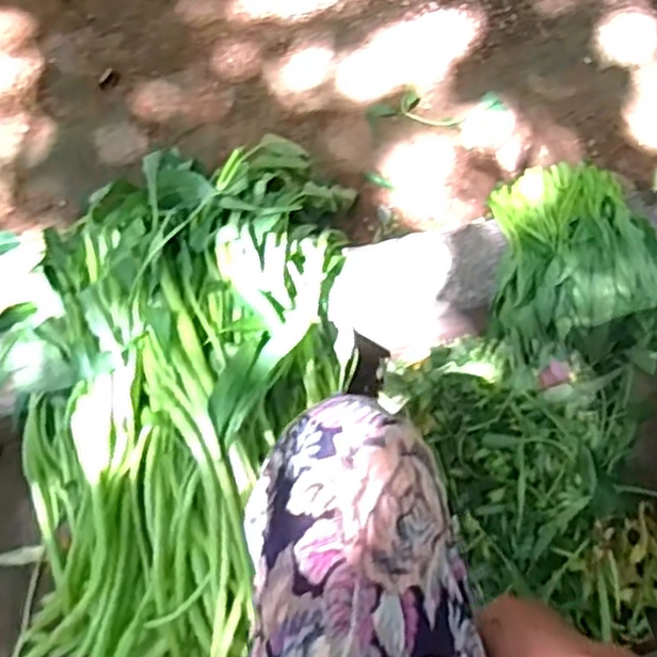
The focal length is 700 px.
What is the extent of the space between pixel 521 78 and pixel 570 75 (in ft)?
0.230

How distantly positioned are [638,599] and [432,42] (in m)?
0.734

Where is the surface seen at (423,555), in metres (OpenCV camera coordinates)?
(0.053, 0.114, 0.391)

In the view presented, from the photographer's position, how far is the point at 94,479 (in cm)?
65.7

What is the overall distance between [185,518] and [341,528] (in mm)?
271

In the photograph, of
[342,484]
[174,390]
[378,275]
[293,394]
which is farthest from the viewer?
[378,275]

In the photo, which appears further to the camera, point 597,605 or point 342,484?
point 597,605

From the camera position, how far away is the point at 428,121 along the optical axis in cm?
92.1

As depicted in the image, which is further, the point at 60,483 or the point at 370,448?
the point at 60,483

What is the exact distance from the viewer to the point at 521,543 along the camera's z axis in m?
0.753

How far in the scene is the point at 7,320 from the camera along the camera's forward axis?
800 mm

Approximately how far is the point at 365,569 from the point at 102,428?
345 millimetres

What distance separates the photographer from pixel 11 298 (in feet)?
3.085

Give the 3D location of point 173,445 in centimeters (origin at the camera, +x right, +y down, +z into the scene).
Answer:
(-11.7, 8.7, 63.7)

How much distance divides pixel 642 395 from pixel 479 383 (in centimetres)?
19.1

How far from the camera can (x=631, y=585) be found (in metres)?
0.741

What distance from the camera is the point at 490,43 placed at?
0.930 metres

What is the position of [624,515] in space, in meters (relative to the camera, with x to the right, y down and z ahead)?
(0.316, 0.196, 0.749)

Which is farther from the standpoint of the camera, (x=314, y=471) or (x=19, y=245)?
(x=19, y=245)

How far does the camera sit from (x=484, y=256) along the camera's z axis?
738 mm

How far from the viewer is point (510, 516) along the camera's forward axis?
29.82 inches

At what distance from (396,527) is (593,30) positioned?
2.674 ft

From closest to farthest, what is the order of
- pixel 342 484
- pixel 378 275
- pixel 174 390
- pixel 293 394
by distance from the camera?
pixel 342 484, pixel 174 390, pixel 293 394, pixel 378 275
